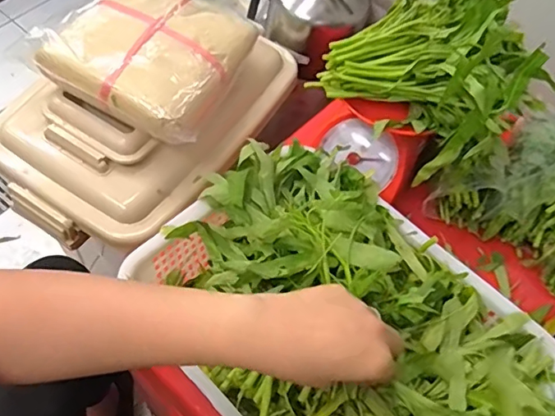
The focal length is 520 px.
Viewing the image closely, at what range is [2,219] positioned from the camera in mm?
1282

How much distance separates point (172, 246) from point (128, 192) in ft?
0.544

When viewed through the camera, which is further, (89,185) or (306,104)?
(306,104)

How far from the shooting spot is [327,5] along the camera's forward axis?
3.059ft

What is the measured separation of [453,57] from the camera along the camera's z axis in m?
0.591

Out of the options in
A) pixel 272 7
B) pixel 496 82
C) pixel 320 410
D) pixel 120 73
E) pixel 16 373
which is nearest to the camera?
pixel 16 373

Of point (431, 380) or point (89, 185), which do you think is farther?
point (89, 185)

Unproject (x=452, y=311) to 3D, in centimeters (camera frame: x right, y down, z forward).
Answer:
(17.9, 10.9, 55.9)

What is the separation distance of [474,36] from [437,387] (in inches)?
14.46

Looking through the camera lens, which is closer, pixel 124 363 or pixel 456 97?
pixel 124 363

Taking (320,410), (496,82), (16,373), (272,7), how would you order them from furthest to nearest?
(272,7), (496,82), (320,410), (16,373)

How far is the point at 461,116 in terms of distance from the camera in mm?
607

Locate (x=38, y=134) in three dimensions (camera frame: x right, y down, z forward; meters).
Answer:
(-0.346, -0.106, 0.723)

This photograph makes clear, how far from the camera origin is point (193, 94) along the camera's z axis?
0.668 meters

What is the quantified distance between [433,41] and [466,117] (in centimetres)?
9.1

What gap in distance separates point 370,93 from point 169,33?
0.930 feet

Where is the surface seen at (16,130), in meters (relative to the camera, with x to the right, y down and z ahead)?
(-0.389, -0.115, 0.738)

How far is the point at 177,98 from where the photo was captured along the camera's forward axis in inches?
25.88

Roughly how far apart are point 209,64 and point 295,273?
0.353 metres

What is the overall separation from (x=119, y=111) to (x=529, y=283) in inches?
22.90

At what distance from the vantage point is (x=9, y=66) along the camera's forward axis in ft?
5.107

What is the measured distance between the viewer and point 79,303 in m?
0.365

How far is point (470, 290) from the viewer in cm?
56.3
